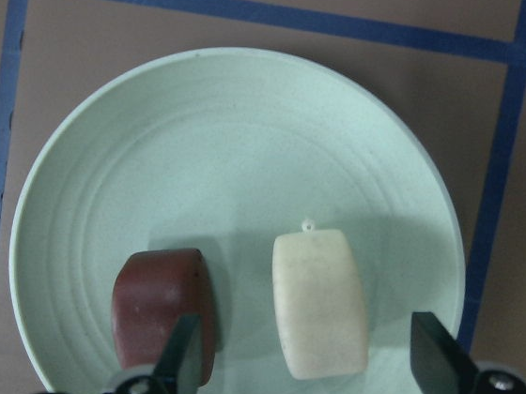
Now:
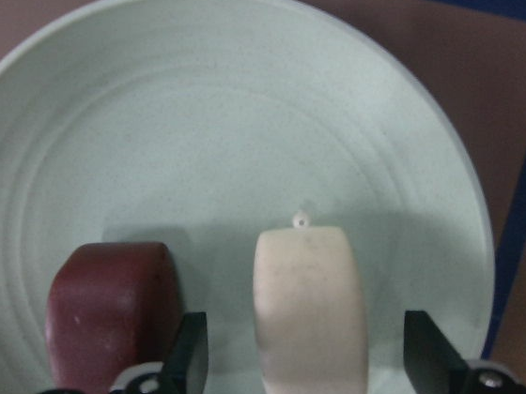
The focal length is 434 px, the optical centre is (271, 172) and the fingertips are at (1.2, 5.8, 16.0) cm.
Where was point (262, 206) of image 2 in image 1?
[276, 216]
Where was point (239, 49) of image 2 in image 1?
[252, 93]
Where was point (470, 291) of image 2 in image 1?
[447, 276]
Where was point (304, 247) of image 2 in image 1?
[311, 245]
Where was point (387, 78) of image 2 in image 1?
[369, 110]
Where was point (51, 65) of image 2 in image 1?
[108, 112]
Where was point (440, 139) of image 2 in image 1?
[413, 155]
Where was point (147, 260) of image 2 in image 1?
[187, 262]
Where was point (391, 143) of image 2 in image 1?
[377, 161]
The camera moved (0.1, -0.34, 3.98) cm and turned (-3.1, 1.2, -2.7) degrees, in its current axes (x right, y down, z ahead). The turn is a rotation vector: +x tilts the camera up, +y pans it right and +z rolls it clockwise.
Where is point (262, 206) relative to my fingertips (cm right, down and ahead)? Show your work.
Match in image 1: (276, 216)
Lens distortion: small
Corrected for the turn = (276, 216) rotated by (3.1, -1.2, 2.7) degrees = (265, 192)
Parallax in y = 192 - 206 = -14 px
Pixels from centre = 192 - 172 = 20 px
Depth = (focal length × move down - pixels from centre × move ahead) / parallax = (434 × (-0.34) - 20 × 3.98) / (-14) = (-147.56 - 79.6) / (-14) = -227.16 / (-14) = 16.2 cm
Right of the camera = (x - centre x) × depth / focal length = (262 - 271) × 16.2 / 434 = -0.3 cm
Down from the camera = (y - centre y) × depth / focal length = (206 - 172) × 16.2 / 434 = 1.3 cm
From the fingertips = (right, down, depth) - fingertips = (-0.3, 1.3, 16.2) - (1.2, 5.8, 16.0) = (-1.5, -4.5, 0.2) cm
If I closed now, would that point be between the fingertips? no
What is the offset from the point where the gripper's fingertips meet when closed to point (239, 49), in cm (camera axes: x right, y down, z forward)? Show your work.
Match in image 1: (252, 93)
Lens distortion: small
Corrected for the turn = (252, 93) rotated by (3.1, -1.2, 2.7) degrees = (247, 67)
Parallax in y = 67 - 49 = 18 px
Pixels from centre = 67 - 172 = -105 px
Depth = (focal length × move down - pixels from centre × move ahead) / parallax = (434 × (-0.34) - (-105) × 3.98) / 18 = (-147.56 - (-417.9)) / 18 = 270.34 / 18 = 15.0 cm
Right of the camera = (x - centre x) × depth / focal length = (239 - 271) × 15.0 / 434 = -1.1 cm
Down from the camera = (y - centre y) × depth / focal length = (49 - 172) × 15.0 / 434 = -4.3 cm
From the fingertips = (right, down, depth) - fingertips = (-1.1, -4.3, 15.0) - (1.2, 5.8, 16.0) = (-2.3, -10.1, -1.0) cm
If I closed now, would that point be between the fingertips? no
